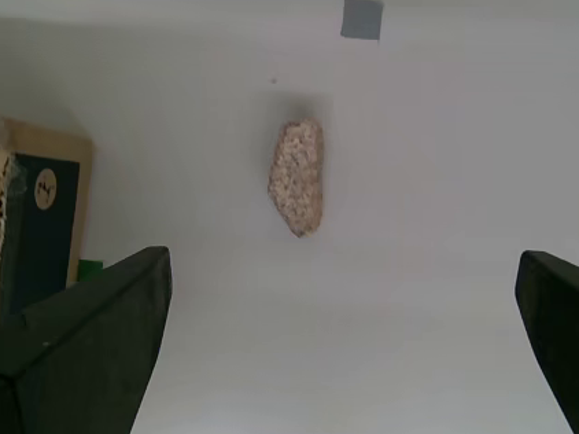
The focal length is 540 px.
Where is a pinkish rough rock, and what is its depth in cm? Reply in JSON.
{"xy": [297, 168], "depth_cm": 30.0}
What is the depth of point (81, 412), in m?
0.072
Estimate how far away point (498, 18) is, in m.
0.331
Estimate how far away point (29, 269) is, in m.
0.271
